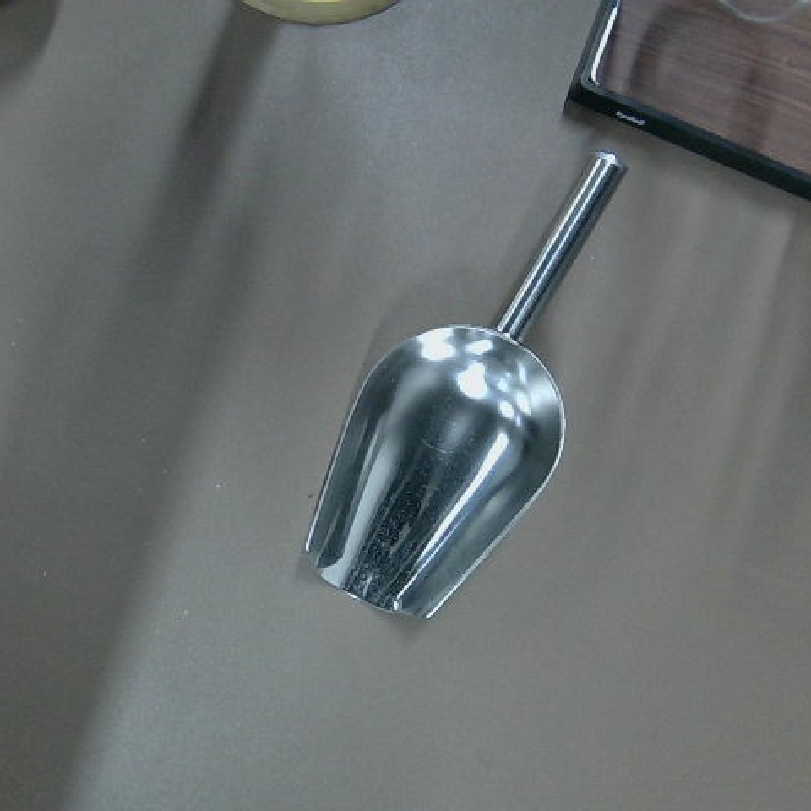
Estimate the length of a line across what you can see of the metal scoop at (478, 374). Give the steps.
Physical size ~ 8.1 cm
Edge pixels: (426, 331), (561, 444)
Size in pixels = sqrt((561 - 426)**2 + (444 - 331)**2) = 176 px
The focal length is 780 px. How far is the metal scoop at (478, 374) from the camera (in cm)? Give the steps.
Depth = focal length * physical size / size in pixels = 780 * 8.1 / 176 = 35.9 cm
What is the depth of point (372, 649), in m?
0.39
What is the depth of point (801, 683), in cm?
41.3
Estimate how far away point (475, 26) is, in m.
0.40
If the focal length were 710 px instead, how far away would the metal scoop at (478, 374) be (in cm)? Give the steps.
Depth = focal length * physical size / size in pixels = 710 * 8.1 / 176 = 32.7 cm
